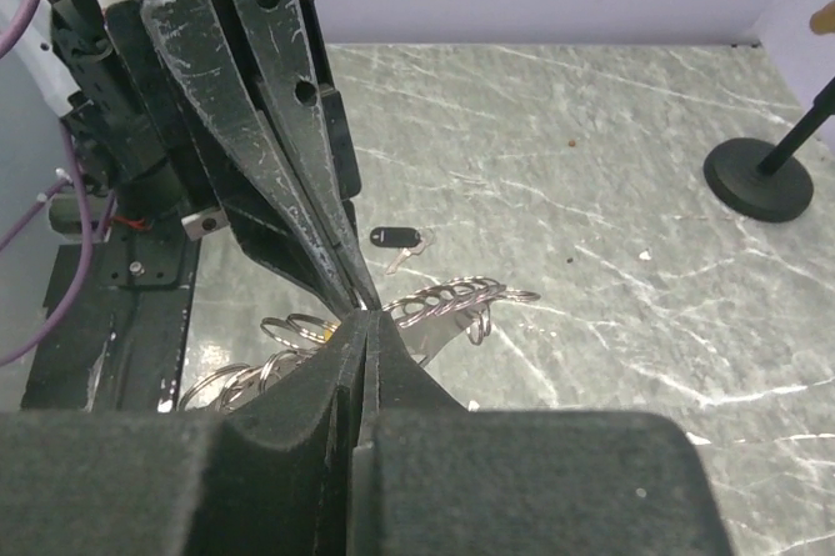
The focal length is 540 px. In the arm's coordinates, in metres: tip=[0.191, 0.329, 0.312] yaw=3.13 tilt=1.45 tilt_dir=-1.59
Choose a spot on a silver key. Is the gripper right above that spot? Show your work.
Silver key: at (418, 249)
Spot straight below the gripper: (364, 502)
Offset right in the picture: about 0.046 m
Offset up in the picture: about 0.227 m
Picture right, in the arm's axes = (cos(yaw), sin(yaw)) = (cos(3.13), sin(3.13)) = (-1.000, 0.012)
Picture up, in the arm's axes = (-sin(yaw), cos(yaw)) = (-0.012, -1.000)
Move = offset right * picture right + offset up * picture up = 0.046 * (-1.000, 0.012) + 0.227 * (-0.012, -1.000) = (-0.049, -0.226) m
Target = tip + move = (0.191, 0.329) + (-0.049, -0.226) = (0.142, 0.103) m
Length of the move = sqrt((-0.049)^2 + (-0.226)^2) = 0.231 m
Lined up (within 0.02 m)? 0.231 >= 0.02, so no
